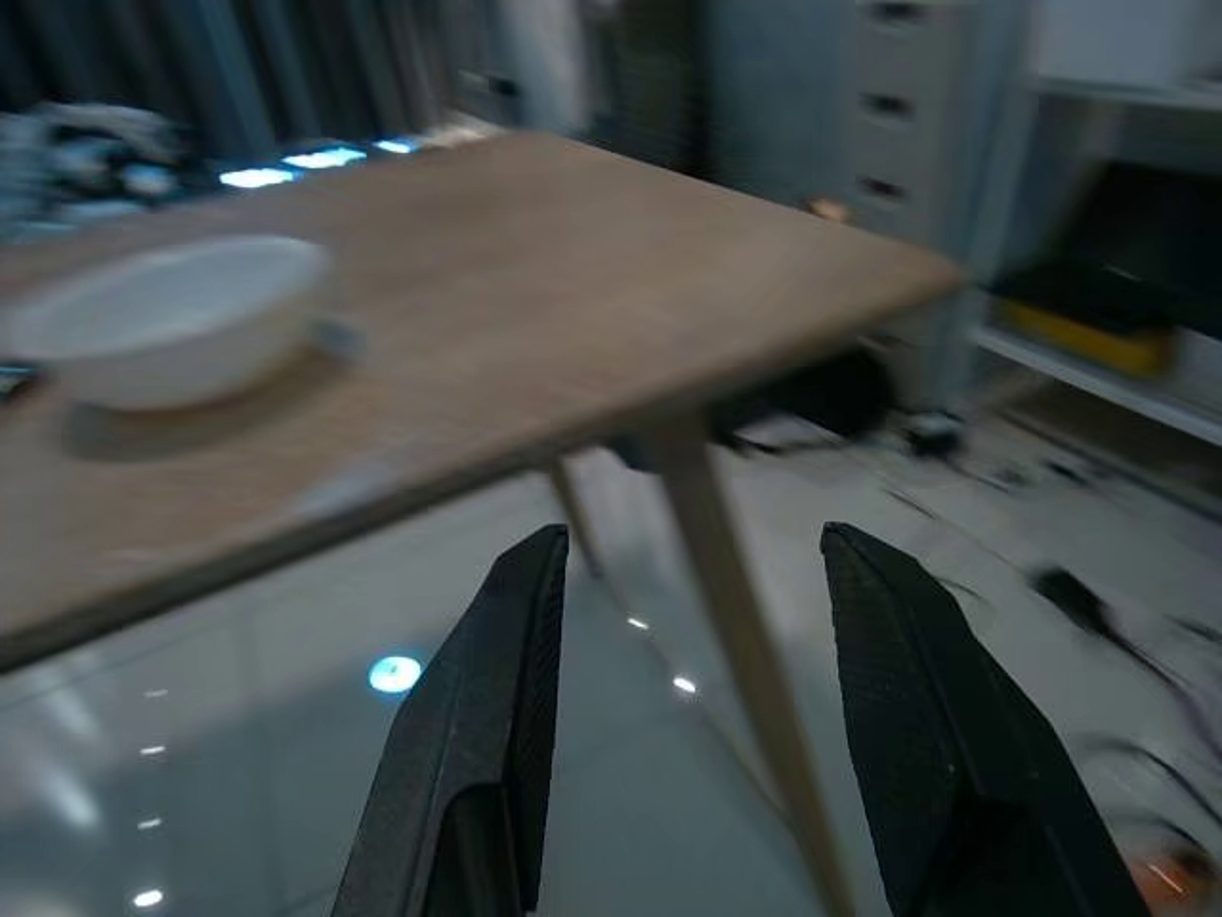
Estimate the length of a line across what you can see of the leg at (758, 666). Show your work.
Actual span ~ 4.0 cm
Opposite edges: (732, 676), (779, 660)
Apparent span = sqrt((779 - 732)**2 + (676 - 660)**2) = 50 px
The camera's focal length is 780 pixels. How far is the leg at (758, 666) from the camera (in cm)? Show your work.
Depth = focal length * actual span / apparent span = 780 * 4.0 / 50 = 62.4 cm
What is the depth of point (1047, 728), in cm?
7.2
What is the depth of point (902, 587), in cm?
8.9
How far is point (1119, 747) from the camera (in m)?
0.916
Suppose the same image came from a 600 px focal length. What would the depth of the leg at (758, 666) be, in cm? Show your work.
Depth = focal length * actual span / apparent span = 600 * 4.0 / 50 = 48.0 cm
